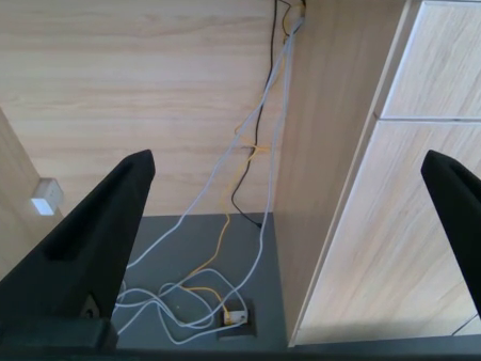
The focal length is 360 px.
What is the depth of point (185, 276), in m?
1.122
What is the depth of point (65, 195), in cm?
115.1
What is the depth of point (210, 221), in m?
1.241
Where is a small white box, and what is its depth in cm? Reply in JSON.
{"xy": [48, 195], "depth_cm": 104.0}
